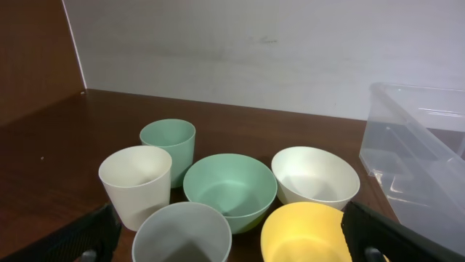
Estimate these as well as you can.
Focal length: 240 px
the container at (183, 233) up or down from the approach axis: Down.
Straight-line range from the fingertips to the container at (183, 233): 15.4 cm.
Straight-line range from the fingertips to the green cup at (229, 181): 27.4 cm.
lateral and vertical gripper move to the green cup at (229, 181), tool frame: Left by 0.5 cm; down by 15.8 cm.
